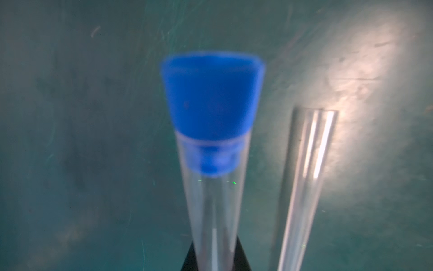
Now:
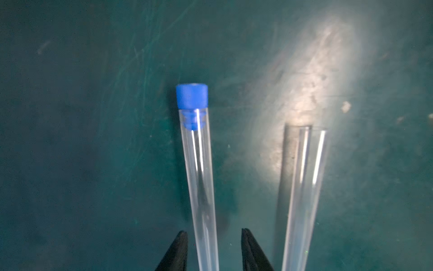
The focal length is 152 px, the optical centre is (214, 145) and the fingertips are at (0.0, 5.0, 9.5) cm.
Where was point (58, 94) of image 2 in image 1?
[103, 69]
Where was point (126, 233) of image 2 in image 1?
[146, 192]
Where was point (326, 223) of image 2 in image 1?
[332, 212]
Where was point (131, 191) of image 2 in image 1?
[151, 155]
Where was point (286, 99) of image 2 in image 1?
[298, 80]
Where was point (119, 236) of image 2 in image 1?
[140, 193]
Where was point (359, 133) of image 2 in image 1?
[377, 120]
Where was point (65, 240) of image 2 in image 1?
[101, 190]
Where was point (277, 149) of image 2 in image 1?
[284, 130]
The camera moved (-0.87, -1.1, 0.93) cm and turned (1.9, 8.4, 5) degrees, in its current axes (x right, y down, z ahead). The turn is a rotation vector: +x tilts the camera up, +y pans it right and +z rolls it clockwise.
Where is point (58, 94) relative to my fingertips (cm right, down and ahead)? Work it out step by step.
In image 1: (103, 69)
Lens distortion: small, but non-square pixels can throw off triangulation
Estimated depth ~ 7.6 cm
Right of the camera ~ -7.8 cm
Down from the camera ~ -2.4 cm
Offset = (right, down, depth) - fingertips = (-7.8, -2.4, 7.6) - (0.0, 5.0, 9.5) = (-7.8, -7.4, -1.9) cm
Would the fingertips close on that exact spot? no
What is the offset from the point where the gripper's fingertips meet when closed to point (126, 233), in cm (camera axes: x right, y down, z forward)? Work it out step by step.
In image 1: (146, 192)
Lens distortion: small
With the camera's turn undone = (146, 192) rotated by (-1.9, -8.4, -5) degrees = (121, 209)
Shift in y = 209 - 233 = -24 px
Pixels from centre = 209 - 145 = 64 px
Depth = (focal length * move down - pixels from centre * move ahead) / shift = (152 * (-1.1) - 64 * 0.93) / (-24) = (-167.2 - 59.52) / (-24) = -226.72 / (-24) = 9.4 cm
Right of the camera ~ -5.4 cm
Down from the camera ~ 5.1 cm
Offset = (right, down, depth) - fingertips = (-5.4, 5.1, 9.4) - (0.0, 5.0, 9.5) = (-5.4, 0.1, -0.1) cm
Would the fingertips close on that exact spot? no
